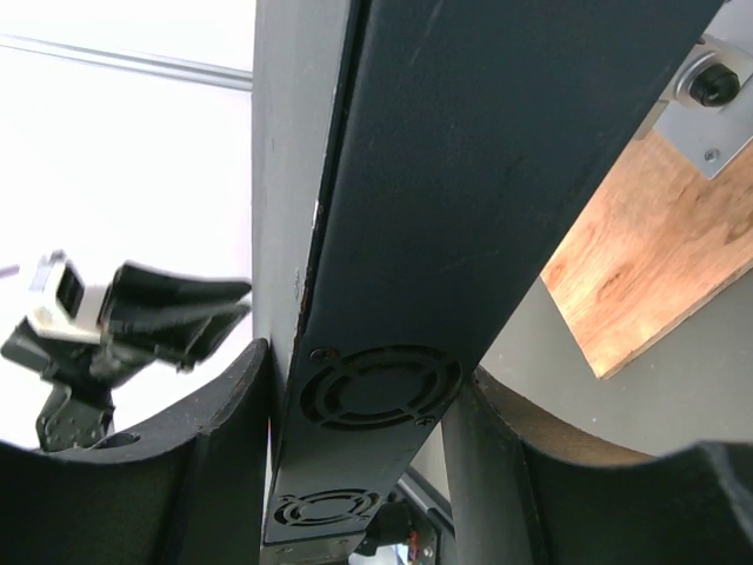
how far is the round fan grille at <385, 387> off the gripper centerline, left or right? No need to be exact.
6 millimeters to the right.
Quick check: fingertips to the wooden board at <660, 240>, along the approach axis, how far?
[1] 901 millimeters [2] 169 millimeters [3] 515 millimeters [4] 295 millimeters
[2] 169 millimeters
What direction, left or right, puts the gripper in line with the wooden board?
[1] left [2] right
[2] right
